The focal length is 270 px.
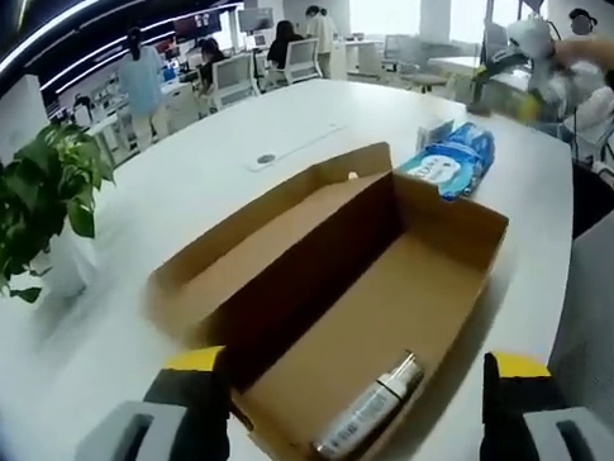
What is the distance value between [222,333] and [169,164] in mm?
629

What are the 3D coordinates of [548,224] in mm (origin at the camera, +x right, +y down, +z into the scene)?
(390, -10, 303)

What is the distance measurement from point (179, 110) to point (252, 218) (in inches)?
110.74

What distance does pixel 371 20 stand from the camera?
3617 millimetres

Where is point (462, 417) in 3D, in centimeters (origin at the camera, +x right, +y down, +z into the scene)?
(13.1, 17.3, 16.8)

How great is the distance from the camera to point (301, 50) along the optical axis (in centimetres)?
248.3

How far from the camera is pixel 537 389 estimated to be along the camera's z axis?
0.052 meters

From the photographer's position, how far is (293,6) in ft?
14.154

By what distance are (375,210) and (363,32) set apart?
510.3 centimetres

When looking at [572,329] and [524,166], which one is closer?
[572,329]

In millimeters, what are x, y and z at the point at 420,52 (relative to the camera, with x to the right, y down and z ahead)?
(1608, -2773, 3164)

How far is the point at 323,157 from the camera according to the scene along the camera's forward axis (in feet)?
1.768

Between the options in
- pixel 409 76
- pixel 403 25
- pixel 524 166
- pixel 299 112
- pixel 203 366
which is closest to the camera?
pixel 203 366

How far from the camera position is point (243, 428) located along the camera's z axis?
201mm

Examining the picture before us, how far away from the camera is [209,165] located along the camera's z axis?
0.608 metres

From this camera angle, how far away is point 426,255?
31.0 centimetres

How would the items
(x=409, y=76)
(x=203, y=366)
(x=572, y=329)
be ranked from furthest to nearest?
1. (x=409, y=76)
2. (x=572, y=329)
3. (x=203, y=366)

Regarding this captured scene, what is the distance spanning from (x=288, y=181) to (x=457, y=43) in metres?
4.468

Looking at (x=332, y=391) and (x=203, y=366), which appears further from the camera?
(x=332, y=391)

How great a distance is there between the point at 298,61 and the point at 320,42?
61.4 cm

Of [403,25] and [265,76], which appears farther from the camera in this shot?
[403,25]

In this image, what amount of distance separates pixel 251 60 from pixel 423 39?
9.869 feet

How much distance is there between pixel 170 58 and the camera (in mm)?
4297
